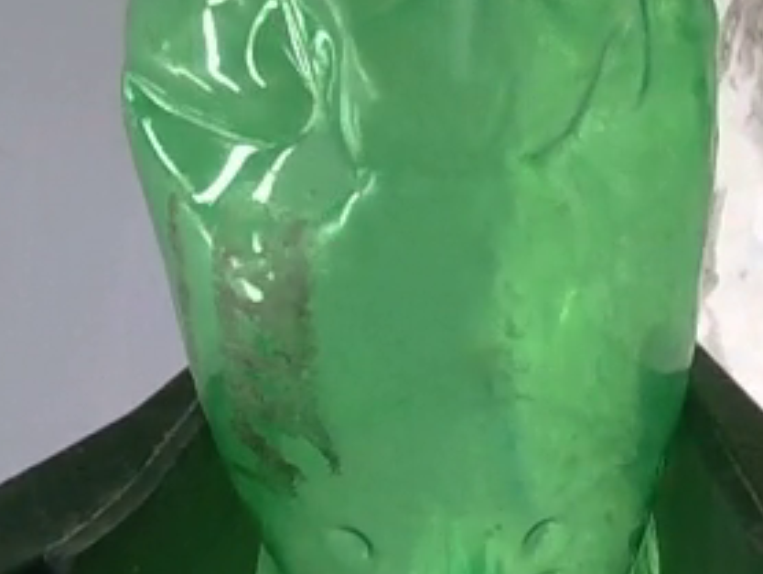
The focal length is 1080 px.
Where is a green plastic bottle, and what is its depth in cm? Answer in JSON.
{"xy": [424, 86], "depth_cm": 8.5}
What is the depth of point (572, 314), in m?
0.098
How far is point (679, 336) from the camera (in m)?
0.110
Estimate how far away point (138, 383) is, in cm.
65.7
